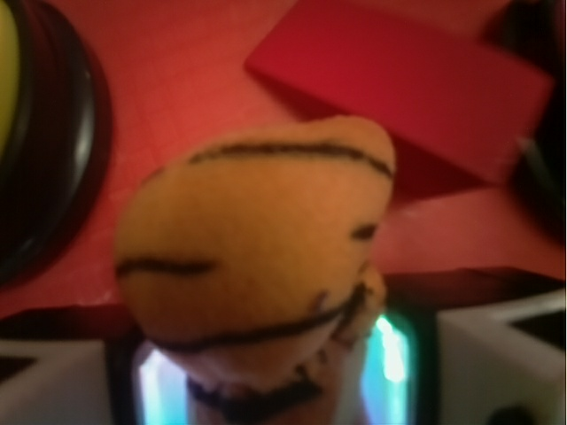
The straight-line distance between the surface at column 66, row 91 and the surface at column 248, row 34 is 48mm.
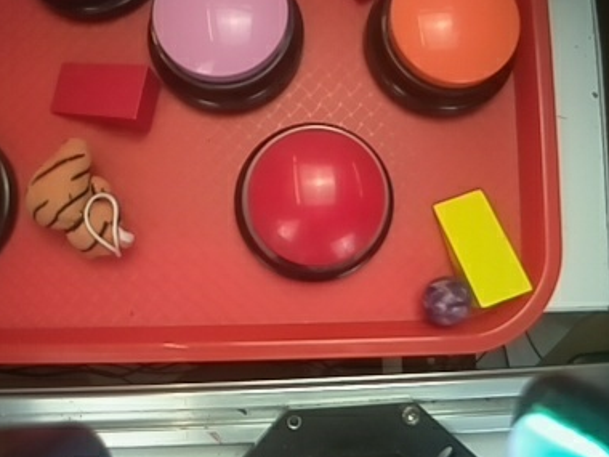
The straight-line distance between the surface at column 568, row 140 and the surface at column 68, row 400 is 319mm.
